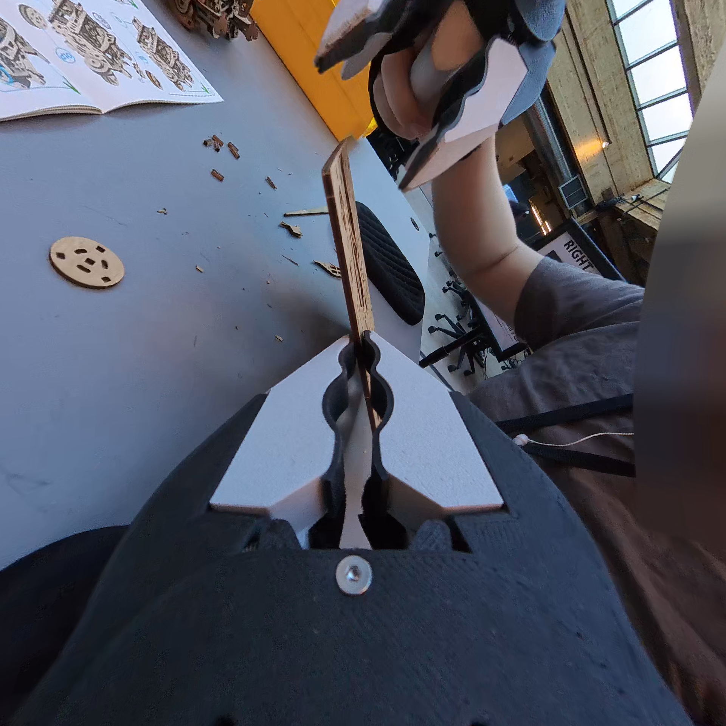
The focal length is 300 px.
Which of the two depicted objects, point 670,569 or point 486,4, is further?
point 670,569

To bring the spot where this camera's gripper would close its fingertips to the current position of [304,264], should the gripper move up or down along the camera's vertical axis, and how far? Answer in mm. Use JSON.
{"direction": "up", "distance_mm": 78}

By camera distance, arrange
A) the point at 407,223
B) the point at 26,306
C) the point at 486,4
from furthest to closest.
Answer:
the point at 407,223, the point at 486,4, the point at 26,306

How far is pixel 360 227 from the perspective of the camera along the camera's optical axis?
0.393m

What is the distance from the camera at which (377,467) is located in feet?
0.238

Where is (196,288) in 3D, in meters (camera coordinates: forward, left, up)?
(0.184, 0.101, 0.045)

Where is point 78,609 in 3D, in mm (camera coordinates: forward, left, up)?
(87, 81, -70)

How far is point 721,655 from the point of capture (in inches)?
7.80

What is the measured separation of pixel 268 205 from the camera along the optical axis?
0.278 metres

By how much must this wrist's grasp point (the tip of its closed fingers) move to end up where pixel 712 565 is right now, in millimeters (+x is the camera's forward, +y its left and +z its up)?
(65, -251, -159)

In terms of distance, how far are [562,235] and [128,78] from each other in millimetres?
868

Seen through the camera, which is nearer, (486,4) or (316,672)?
(316,672)

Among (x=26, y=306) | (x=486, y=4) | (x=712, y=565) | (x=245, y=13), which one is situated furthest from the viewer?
(x=245, y=13)

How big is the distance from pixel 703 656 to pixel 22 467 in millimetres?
386

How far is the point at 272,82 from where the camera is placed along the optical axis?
0.401 meters

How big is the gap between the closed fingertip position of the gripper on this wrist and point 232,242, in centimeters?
14.0

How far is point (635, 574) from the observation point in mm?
230

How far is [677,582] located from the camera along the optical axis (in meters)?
0.221

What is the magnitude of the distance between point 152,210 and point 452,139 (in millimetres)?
173

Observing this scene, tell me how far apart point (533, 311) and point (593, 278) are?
0.078 metres

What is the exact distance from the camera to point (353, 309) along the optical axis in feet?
0.394

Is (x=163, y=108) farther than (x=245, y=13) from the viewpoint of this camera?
No

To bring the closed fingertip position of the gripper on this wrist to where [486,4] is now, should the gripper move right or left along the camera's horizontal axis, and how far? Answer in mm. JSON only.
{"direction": "right", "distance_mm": 64}

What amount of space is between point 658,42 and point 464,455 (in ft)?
24.622

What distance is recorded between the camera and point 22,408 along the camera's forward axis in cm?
10.8

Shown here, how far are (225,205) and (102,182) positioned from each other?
8.2cm

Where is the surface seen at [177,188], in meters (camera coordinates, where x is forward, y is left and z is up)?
(0.204, 0.124, 0.117)
